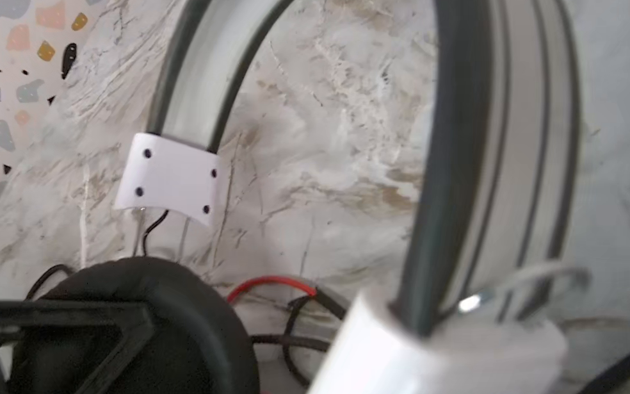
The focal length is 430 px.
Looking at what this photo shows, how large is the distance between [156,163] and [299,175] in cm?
11.2

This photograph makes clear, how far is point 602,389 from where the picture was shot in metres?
0.154

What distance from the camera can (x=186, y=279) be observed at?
0.162m

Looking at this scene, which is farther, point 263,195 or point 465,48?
point 263,195

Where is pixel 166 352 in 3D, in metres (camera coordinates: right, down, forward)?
(-0.058, 0.057, 0.155)

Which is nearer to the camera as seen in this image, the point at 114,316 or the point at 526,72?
the point at 526,72

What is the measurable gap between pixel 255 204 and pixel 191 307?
10.5 centimetres

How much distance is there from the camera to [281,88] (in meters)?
0.291

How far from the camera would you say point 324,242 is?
0.222 metres

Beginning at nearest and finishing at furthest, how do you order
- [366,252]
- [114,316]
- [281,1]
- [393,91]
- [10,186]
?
[281,1] < [114,316] < [366,252] < [393,91] < [10,186]

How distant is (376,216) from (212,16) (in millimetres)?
119

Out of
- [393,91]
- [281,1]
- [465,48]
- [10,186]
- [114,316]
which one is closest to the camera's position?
[465,48]

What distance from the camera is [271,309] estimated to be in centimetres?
21.7

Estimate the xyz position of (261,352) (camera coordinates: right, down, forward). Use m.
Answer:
(-0.027, 0.072, 0.208)

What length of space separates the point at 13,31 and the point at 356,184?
0.506 meters

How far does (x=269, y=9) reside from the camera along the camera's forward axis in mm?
133

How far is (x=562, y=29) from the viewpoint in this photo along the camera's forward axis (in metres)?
0.085

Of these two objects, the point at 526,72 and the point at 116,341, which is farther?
the point at 116,341

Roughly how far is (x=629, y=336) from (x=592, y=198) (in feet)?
0.155

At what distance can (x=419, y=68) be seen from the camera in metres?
0.248

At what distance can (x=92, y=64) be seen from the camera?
457 mm

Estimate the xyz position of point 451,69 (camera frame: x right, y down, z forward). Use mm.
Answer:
(19, -17, 73)

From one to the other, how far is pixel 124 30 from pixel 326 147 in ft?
1.064
